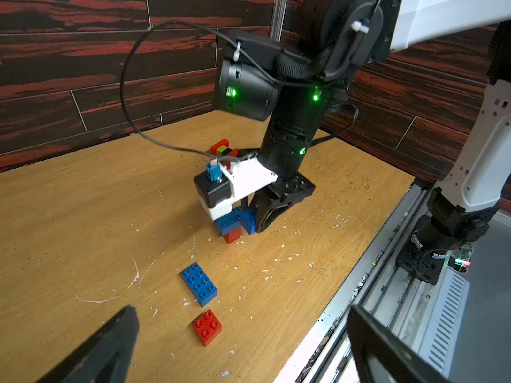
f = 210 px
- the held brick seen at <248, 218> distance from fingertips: 242 mm.
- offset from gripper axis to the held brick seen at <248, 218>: Right by 18 mm, then down by 96 mm.
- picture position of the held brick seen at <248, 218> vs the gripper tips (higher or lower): Higher.
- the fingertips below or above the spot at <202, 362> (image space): Above.
